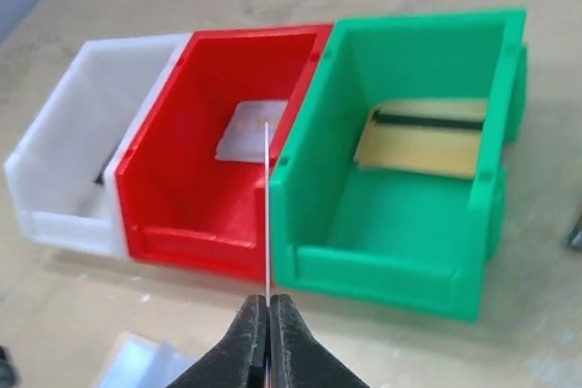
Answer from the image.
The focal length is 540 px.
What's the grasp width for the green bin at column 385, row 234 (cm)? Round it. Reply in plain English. The breadth of the green bin at column 385, row 234 is about 12cm.
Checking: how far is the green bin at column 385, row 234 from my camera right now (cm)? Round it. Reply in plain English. The camera depth at the green bin at column 385, row 234 is 35cm.
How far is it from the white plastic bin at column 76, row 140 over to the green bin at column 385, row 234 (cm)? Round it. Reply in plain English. The real-world distance between the white plastic bin at column 76, row 140 and the green bin at column 385, row 234 is approximately 28cm.
